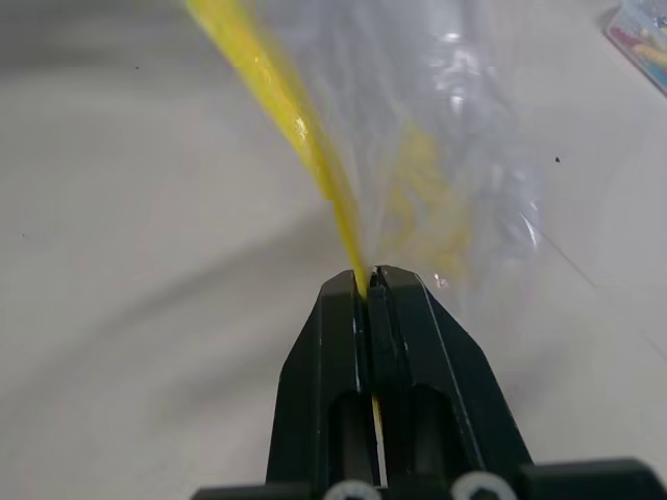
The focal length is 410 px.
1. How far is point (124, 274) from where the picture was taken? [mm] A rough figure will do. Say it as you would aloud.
one hundred forty millimetres
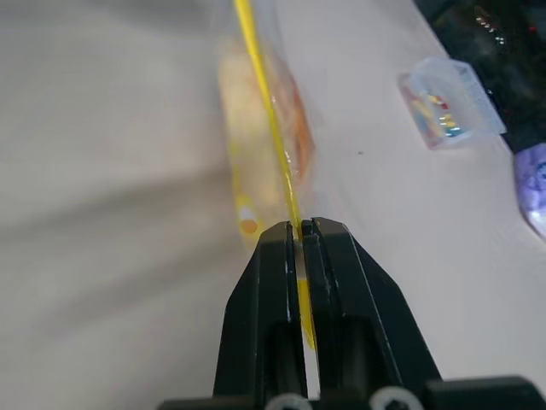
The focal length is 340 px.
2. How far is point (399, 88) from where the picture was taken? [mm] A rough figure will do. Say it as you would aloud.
three hundred ninety-one millimetres
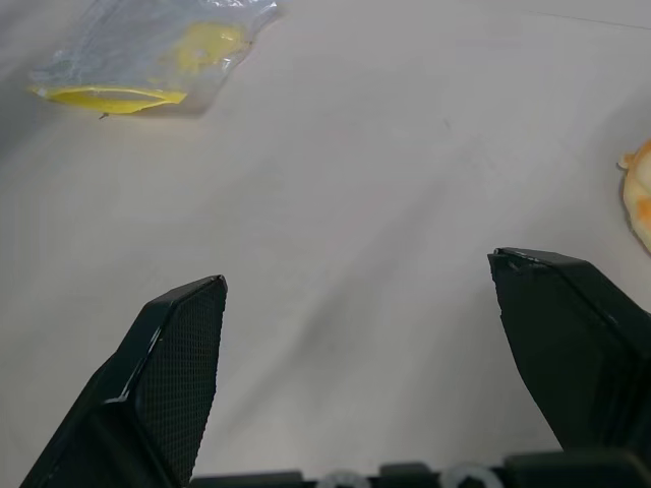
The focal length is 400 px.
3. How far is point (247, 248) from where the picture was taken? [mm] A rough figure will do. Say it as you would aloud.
one hundred ninety-two millimetres
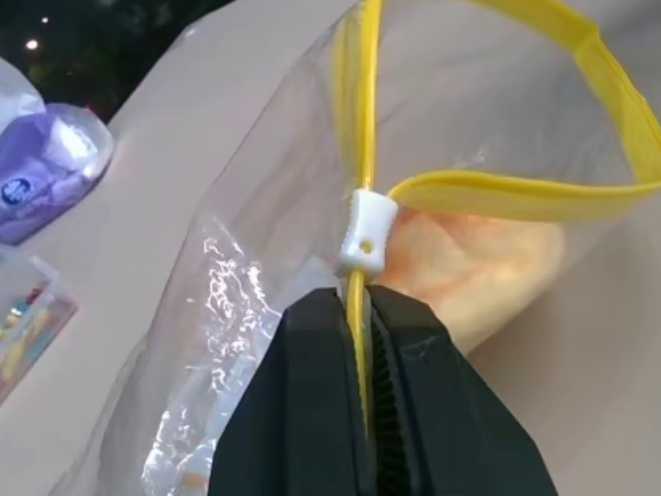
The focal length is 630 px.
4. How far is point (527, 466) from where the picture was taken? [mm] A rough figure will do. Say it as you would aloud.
sixty-five millimetres
